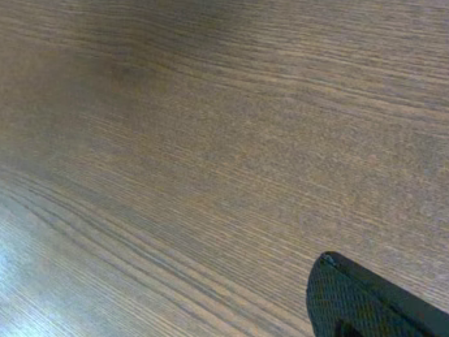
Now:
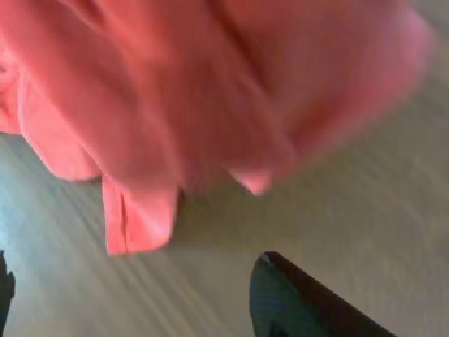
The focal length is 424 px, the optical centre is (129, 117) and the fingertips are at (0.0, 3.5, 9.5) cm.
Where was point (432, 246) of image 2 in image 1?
[292, 95]
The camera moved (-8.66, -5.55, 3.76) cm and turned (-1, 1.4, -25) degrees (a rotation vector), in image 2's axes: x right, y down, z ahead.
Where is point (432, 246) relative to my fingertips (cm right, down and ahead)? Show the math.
Match in image 1: (292, 95)
Lens distortion: small
Without the rotation = (292, 95) rotated by (1, -1.4, 25) degrees = (276, 156)
Shift in x = 276 - 432 = -156 px
Pixels from centre = 276 - 129 = 147 px
Depth = (focal length * move right - pixels from centre * move ahead) / shift = (424 * (-8.66) - 147 * 3.76) / (-156) = (-3671.84 - 552.72) / (-156) = -4224.56 / (-156) = 27.1 cm
Right of the camera: about 19.7 cm
Down from the camera: about 8.4 cm
Offset = (right, down, depth) - fingertips = (19.7, 8.4, 27.1) - (0.0, 3.5, 9.5) = (19.7, 4.9, 17.6) cm
Is that point where the fingertips would close? no
